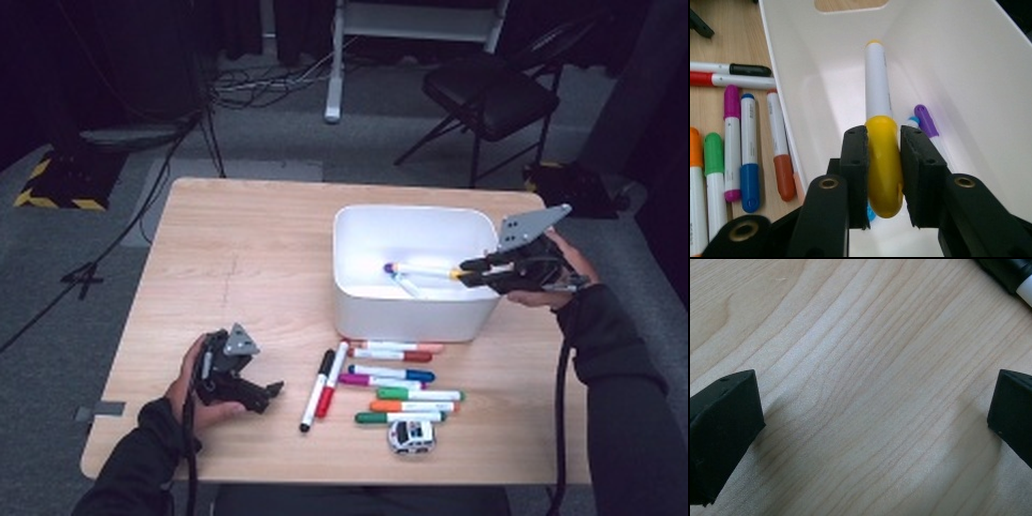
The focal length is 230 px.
What depth does the camera see the white marker seen at (883, 161) at? Tell me briefly.
9.3 centimetres.

Would the bin seen at (980, 91) be more than 40 centimetres from the camera in this shot? (yes/no)
No.

Depth to the purple-capped marker seen at (926, 121), please. Tell me briefly.
Looks like 28.3 centimetres.

At what distance from the camera does the spot at (731, 79) appear? Answer in a sentence.
I'd say 27.7 centimetres.

How long would a straight line from the bin seen at (980, 91) to the purple-capped marker seen at (926, 121) be? Tell me briefly.
roughly 7.4 centimetres

The white marker seen at (883, 161) and the spot at (812, 113): distance? Tell me briefly.
Straight line: 20.2 centimetres.

Quick one: depth of the spot at (911, 68)? Tell me briefly.
Approximately 31.1 centimetres.

how far the spot at (731, 79) from the spot at (975, 53)
Answer in a sentence.
I'd say 26.9 centimetres.

